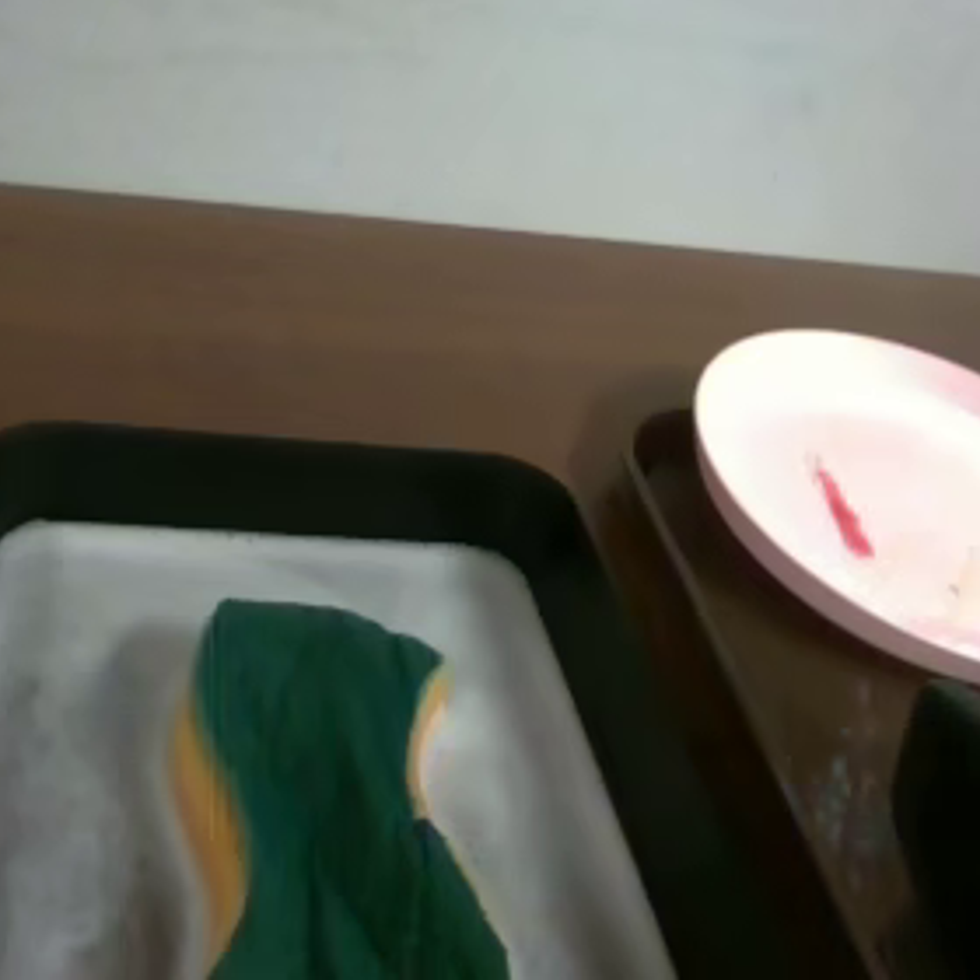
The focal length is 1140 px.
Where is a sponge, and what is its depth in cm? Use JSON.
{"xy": [337, 894], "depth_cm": 24.3}
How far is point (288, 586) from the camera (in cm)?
36.0
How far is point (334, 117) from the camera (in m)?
0.622
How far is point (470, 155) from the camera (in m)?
0.648
